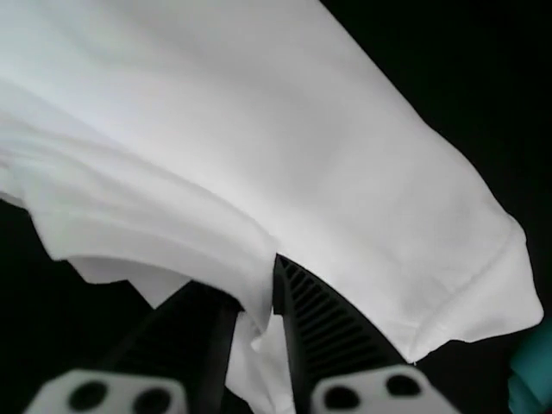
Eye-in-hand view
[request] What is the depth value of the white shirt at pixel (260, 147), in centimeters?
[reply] Close to 13.5 cm.
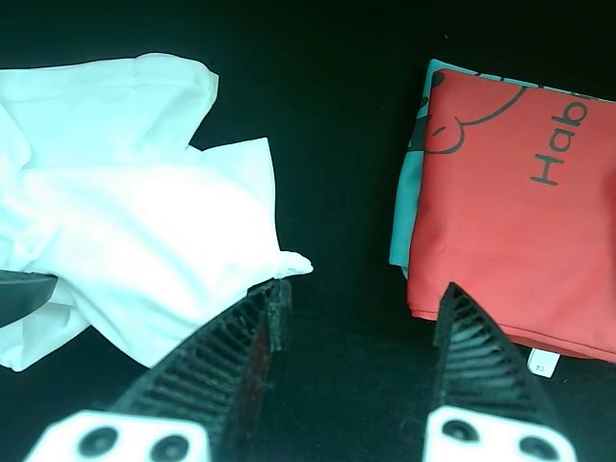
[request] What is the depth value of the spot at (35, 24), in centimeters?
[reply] Close to 28.1 cm.
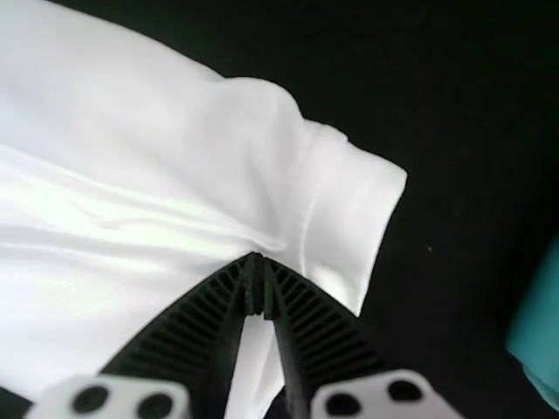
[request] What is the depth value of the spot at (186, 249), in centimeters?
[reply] Close to 13.1 cm.
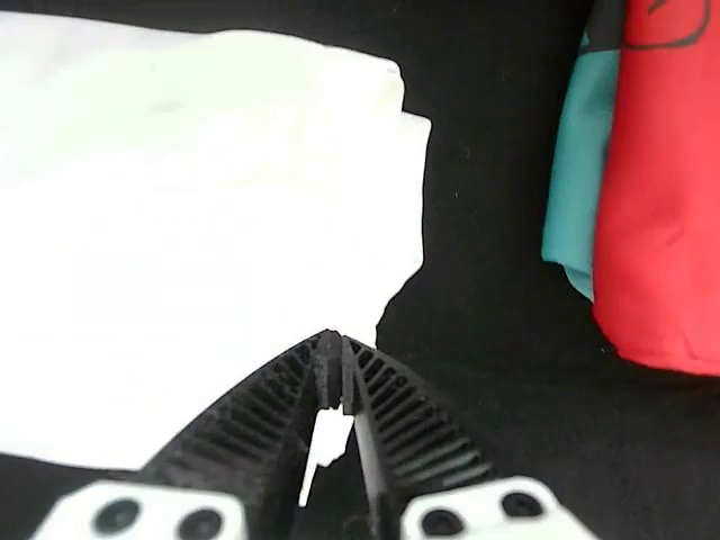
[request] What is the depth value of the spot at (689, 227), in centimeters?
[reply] Close to 14.8 cm.
